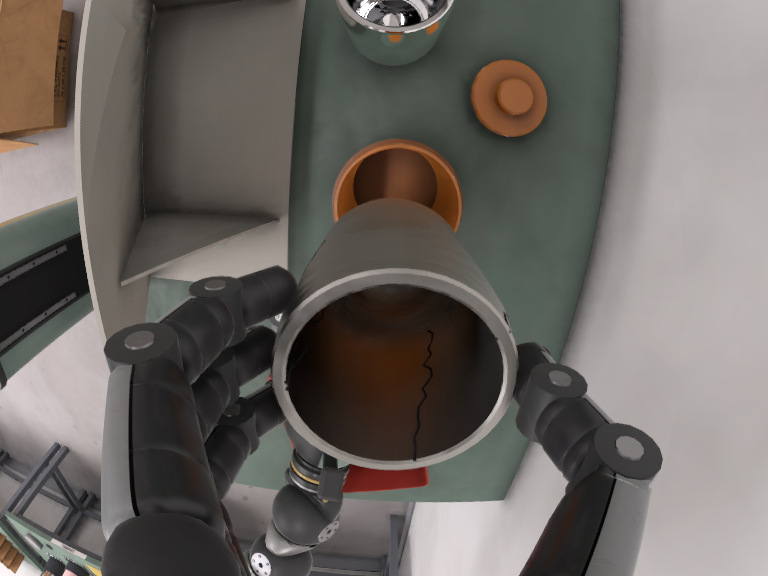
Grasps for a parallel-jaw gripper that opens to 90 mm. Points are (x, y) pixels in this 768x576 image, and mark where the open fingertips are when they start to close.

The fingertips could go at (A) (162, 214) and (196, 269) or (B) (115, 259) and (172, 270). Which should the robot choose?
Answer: B

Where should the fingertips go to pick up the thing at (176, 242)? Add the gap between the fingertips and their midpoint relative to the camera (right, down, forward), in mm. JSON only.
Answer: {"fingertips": [[130, 240], [143, 292]], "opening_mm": 41, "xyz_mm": [-184, -16, 243]}

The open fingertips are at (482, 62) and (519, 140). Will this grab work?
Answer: Yes

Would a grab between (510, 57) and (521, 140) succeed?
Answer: Yes

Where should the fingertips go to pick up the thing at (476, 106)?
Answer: [[491, 58], [519, 139]]

